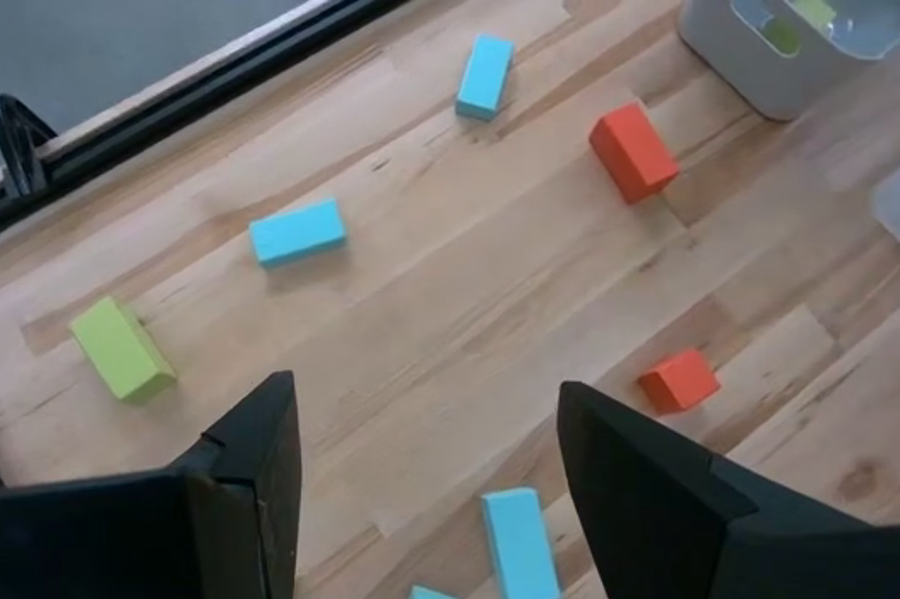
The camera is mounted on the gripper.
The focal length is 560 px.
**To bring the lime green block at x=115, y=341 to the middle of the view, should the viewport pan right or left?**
Left.

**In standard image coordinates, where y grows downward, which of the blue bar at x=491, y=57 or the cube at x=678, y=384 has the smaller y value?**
The blue bar.

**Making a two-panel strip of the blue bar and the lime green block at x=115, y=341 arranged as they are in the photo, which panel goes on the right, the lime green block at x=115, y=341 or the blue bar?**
The blue bar.

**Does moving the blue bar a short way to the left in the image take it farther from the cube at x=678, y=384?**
Yes.

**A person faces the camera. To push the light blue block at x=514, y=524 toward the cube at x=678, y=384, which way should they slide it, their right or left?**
Left.

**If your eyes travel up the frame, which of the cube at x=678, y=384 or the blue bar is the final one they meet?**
The blue bar.

